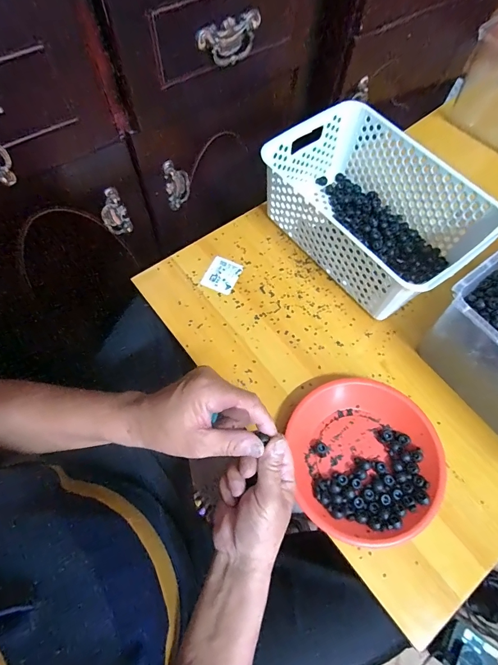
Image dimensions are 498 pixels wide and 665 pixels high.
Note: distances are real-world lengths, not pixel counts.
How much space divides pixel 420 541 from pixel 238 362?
1.041ft

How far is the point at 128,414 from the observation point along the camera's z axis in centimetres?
31.4

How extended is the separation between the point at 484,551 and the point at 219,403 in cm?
37.7

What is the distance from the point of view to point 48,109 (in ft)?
1.297

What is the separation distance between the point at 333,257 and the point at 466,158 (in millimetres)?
441

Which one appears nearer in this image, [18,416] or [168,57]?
[18,416]

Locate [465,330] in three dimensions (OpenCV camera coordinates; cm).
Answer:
(25.7, 0.1, 41.0)

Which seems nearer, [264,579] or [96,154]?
[264,579]

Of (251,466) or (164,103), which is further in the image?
(164,103)

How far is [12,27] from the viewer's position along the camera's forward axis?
0.337 m

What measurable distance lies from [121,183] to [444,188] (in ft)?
1.590

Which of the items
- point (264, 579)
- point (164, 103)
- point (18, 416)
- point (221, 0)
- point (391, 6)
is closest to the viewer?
point (264, 579)

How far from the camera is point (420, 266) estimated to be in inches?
22.03

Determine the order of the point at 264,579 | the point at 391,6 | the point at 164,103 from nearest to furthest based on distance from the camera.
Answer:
the point at 264,579 < the point at 164,103 < the point at 391,6

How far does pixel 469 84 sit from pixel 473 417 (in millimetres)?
753

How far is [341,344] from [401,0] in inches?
19.83

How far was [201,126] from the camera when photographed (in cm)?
54.0

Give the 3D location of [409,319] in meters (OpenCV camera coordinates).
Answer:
(0.244, -0.017, 0.527)

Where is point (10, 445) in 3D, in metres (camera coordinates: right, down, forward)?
(-0.238, 0.114, 0.332)

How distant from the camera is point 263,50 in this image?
518 mm

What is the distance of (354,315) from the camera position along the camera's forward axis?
526 mm

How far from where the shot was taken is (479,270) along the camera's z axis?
1.310 ft

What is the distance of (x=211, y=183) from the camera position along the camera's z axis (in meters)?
0.621
